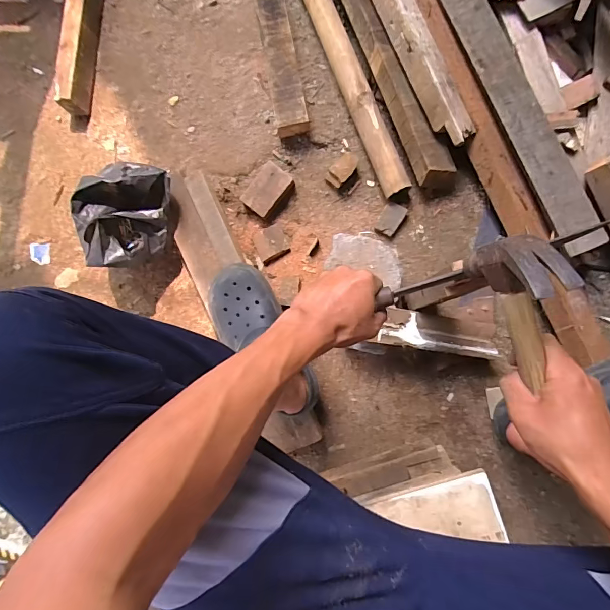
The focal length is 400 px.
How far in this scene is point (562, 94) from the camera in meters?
0.694

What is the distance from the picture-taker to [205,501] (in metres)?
0.250

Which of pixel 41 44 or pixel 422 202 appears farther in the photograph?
pixel 41 44

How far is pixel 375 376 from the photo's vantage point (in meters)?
0.761

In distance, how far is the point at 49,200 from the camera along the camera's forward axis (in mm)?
823

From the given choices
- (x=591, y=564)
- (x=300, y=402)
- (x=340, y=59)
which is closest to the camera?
(x=591, y=564)

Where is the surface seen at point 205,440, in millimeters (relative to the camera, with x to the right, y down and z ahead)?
(-63, 86, 254)

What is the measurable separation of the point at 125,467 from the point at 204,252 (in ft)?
1.817

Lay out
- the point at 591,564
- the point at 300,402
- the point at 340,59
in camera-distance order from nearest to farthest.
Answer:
the point at 591,564 → the point at 300,402 → the point at 340,59

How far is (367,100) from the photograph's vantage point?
2.374 feet

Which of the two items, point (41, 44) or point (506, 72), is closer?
point (506, 72)

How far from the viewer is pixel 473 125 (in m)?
0.685

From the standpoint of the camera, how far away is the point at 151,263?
81.2 cm

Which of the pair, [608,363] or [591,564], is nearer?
[591,564]

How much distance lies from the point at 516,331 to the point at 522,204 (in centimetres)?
42.3

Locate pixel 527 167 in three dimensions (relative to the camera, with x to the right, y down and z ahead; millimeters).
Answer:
(370, -230, 666)

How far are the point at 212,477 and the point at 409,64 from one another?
0.711 metres

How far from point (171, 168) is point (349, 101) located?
367 millimetres

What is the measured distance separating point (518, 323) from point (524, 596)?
238mm

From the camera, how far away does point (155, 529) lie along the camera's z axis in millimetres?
215

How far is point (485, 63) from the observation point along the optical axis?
68.1 cm

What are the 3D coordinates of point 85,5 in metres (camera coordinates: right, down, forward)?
(-0.431, -0.588, 0.784)

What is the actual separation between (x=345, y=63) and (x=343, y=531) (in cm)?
73.9
